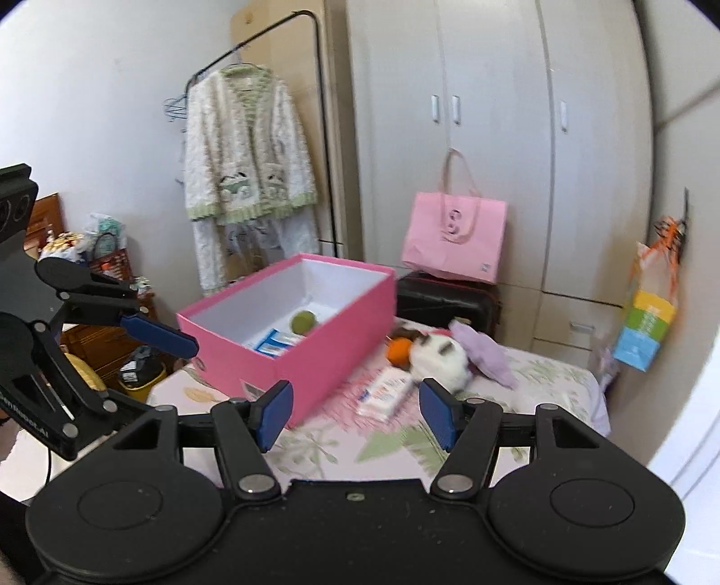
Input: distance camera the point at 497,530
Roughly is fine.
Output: Around 43 mm
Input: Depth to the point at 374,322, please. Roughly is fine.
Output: Around 514 mm
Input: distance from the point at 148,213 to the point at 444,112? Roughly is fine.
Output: Around 1469 mm
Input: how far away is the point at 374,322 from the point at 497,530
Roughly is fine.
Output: Around 471 mm
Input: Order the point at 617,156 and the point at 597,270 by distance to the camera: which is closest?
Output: The point at 617,156
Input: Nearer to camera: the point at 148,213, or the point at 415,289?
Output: The point at 415,289
